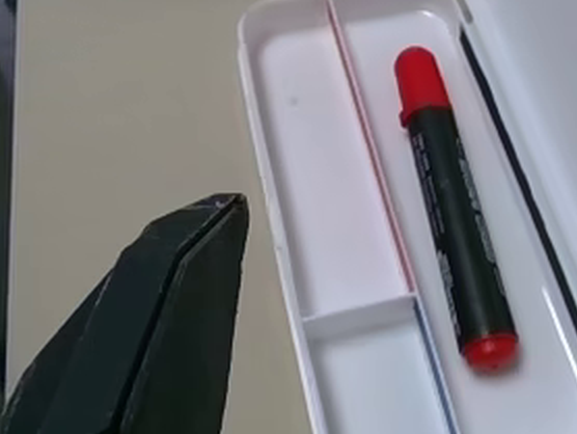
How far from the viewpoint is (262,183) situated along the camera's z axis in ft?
0.910

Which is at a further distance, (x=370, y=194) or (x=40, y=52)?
(x=40, y=52)

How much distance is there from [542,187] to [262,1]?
5.06 inches

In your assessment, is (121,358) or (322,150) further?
(322,150)

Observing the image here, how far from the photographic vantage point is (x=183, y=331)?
0.311 feet

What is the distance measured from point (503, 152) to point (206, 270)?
0.194 meters

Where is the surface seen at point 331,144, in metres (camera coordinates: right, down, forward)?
(0.015, -0.025, 0.283)

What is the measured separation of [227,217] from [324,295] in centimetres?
14.6

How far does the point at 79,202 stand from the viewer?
28.6 centimetres

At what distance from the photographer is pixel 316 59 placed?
0.996 ft

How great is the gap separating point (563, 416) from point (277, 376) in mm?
84

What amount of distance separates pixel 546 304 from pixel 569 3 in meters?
0.099

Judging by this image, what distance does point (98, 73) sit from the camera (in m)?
0.314

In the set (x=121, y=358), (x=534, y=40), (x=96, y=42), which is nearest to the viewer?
(x=121, y=358)

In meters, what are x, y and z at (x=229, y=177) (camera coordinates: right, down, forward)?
(-0.019, -0.014, 0.285)

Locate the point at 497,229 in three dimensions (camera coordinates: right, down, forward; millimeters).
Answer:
(68, 4, 260)

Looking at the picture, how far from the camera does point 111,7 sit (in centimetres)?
33.1

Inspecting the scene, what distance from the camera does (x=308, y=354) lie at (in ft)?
0.801

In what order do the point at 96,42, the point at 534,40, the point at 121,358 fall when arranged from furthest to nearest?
1. the point at 96,42
2. the point at 534,40
3. the point at 121,358

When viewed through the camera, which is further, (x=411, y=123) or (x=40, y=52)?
(x=40, y=52)

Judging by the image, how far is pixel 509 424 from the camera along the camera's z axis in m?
0.227

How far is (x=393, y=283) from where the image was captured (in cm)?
25.4

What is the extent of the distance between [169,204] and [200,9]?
3.52 inches
